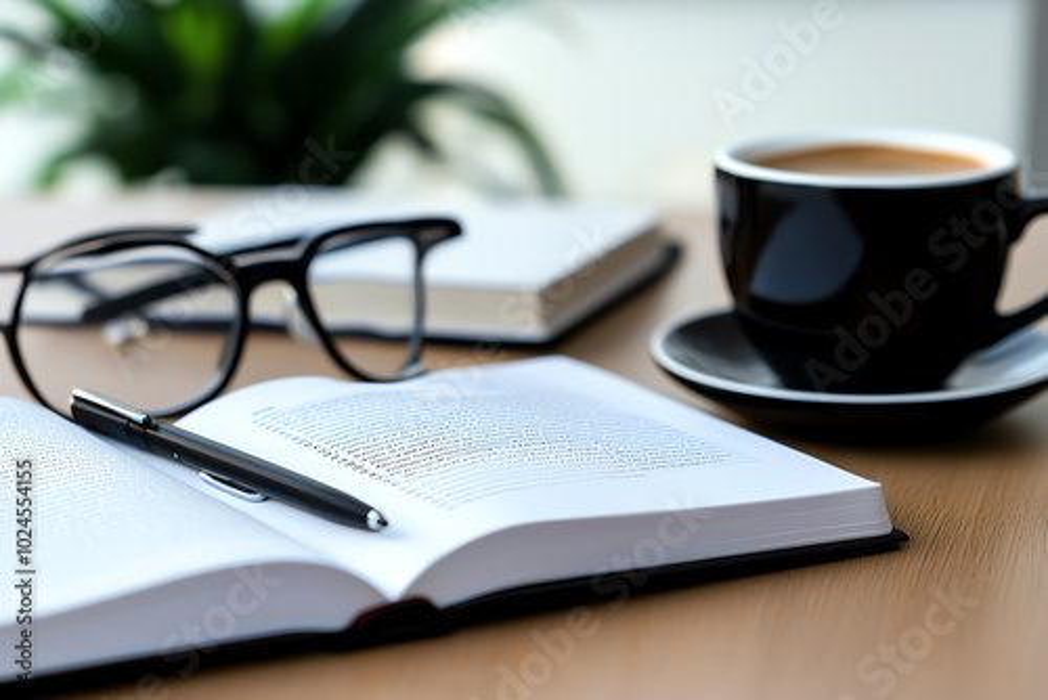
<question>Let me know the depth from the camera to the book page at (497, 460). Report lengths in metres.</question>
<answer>Approximately 0.547 metres.</answer>
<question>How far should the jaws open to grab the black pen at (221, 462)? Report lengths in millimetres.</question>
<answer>My estimate is 11 millimetres.</answer>
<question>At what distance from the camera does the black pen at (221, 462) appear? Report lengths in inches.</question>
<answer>I'd say 21.6 inches.</answer>
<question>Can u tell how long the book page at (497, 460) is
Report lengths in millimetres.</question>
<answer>Around 194 millimetres, longest side.</answer>
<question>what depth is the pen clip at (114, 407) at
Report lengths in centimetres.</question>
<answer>59.2 centimetres from the camera.</answer>
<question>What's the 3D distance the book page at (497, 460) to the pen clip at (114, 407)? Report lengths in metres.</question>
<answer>Approximately 0.124 metres.</answer>
